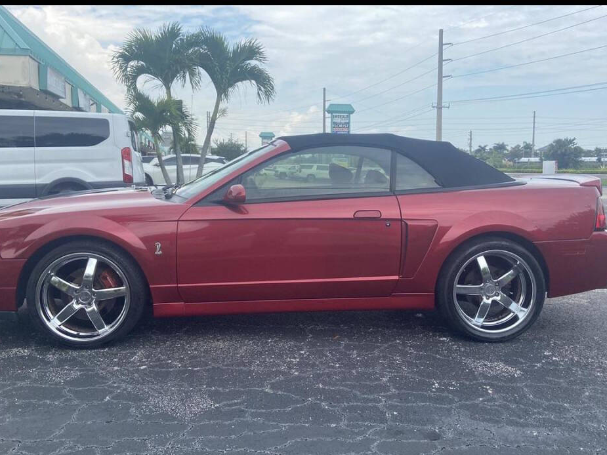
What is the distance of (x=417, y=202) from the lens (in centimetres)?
402

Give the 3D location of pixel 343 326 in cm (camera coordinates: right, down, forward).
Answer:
(30, 74, 441)

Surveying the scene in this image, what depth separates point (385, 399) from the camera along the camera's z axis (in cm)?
307

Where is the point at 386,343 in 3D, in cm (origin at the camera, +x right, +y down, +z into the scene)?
(56, 78, 402)

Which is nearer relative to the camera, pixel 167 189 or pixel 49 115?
pixel 167 189

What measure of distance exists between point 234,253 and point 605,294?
3717 millimetres

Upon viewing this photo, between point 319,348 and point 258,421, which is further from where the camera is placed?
point 319,348

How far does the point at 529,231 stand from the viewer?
4017 mm

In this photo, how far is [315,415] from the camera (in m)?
2.87

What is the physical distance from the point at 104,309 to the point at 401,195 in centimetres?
215

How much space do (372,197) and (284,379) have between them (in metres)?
1.37

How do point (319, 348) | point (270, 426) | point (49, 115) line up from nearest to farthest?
point (270, 426) → point (319, 348) → point (49, 115)

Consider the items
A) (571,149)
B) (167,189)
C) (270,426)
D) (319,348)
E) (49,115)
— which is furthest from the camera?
(49,115)

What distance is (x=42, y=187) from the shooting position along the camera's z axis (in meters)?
10.2

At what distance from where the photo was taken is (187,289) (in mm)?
3920

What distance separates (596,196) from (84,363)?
3.57 metres

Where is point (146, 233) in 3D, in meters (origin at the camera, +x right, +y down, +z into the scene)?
(-1.01, 0.04, 3.89)

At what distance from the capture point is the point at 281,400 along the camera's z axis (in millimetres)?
3071

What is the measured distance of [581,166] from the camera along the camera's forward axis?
27.0ft

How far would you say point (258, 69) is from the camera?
17.7 feet

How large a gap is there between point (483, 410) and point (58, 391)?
7.26 ft

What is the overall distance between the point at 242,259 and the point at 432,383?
143cm

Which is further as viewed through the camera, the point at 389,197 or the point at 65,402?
the point at 389,197
